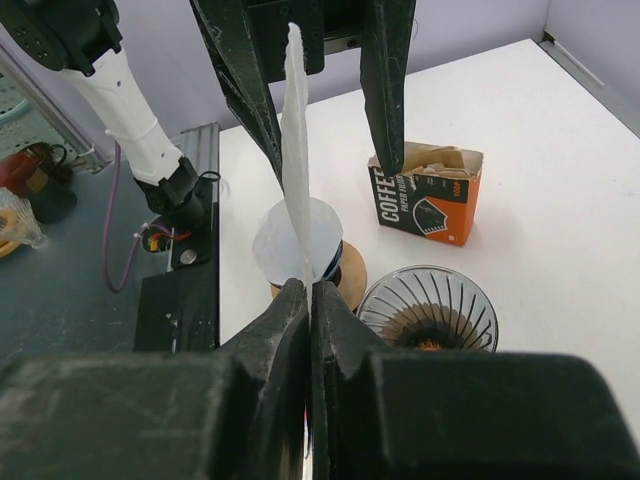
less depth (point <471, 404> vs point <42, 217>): Point <471, 404>.
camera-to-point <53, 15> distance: 14.9 inches.
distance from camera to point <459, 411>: 1.2 inches.
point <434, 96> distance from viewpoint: 30.8 inches.
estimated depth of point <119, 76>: 18.0 inches.
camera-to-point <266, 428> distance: 2.1 inches.
